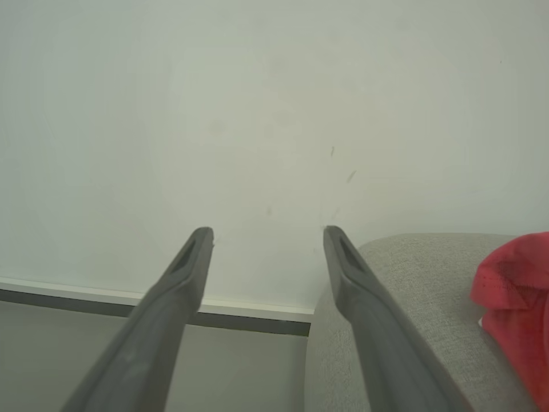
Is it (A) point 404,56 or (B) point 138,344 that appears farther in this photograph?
(A) point 404,56

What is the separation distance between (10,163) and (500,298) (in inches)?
26.51

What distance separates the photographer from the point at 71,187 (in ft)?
1.555

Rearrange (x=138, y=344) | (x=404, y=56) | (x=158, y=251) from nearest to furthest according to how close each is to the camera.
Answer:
1. (x=138, y=344)
2. (x=404, y=56)
3. (x=158, y=251)

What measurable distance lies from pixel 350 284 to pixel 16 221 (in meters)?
0.670

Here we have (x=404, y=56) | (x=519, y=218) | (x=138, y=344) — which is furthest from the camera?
(x=519, y=218)

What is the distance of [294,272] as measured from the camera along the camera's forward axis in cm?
48.9

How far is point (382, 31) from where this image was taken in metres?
0.340

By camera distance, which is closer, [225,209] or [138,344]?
[138,344]

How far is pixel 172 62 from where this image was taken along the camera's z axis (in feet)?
1.248

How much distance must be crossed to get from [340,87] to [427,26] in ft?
0.384

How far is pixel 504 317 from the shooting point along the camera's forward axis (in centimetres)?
15.3

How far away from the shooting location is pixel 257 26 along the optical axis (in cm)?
35.4

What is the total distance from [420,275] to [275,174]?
25.9 cm

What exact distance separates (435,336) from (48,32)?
56.0 cm

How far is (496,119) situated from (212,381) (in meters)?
0.576

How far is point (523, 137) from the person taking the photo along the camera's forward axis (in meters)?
0.362

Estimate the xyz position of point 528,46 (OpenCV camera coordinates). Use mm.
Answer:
(302, -190, 323)

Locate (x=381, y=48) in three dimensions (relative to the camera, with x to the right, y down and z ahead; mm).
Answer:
(129, -190, 346)

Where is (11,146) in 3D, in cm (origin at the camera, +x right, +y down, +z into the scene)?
(-43.3, -9.8, 45.6)

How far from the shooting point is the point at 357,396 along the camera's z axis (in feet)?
0.593

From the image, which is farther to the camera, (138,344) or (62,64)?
(62,64)

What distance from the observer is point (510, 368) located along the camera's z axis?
0.435 feet
